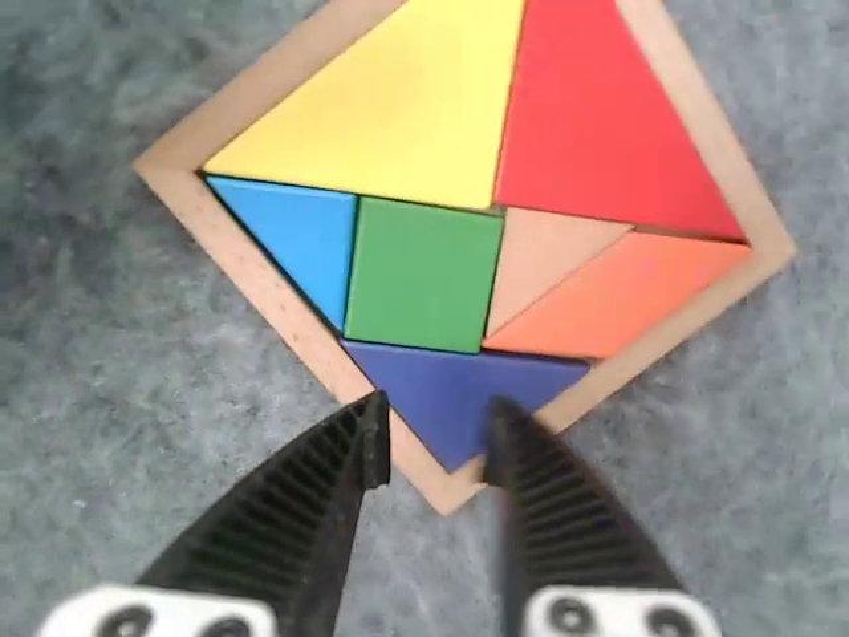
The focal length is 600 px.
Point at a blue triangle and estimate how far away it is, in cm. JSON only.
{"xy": [301, 224], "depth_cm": 14.5}
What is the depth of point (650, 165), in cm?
15.0
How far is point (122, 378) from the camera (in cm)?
15.8
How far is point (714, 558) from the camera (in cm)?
19.3
